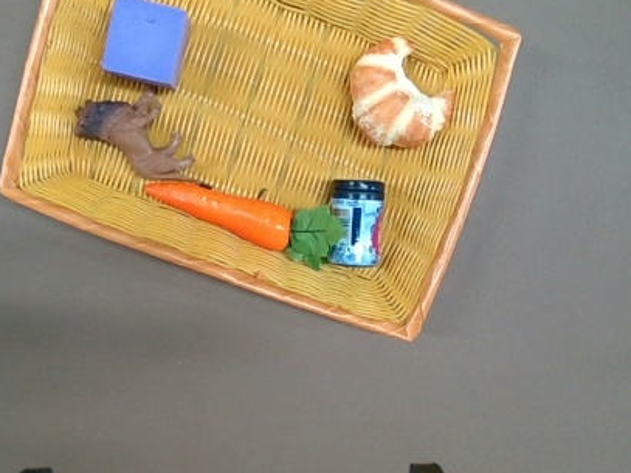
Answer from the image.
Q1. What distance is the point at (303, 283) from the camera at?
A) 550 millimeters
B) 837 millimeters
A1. A

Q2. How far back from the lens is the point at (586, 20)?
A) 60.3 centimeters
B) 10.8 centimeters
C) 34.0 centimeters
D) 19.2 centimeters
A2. A

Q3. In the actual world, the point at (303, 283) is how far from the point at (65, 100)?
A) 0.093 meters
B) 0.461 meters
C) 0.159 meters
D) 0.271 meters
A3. D

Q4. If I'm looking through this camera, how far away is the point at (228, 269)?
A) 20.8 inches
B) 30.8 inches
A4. A

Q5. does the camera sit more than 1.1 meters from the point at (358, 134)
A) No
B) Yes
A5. A

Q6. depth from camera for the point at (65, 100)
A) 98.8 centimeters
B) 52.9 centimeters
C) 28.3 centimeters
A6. B

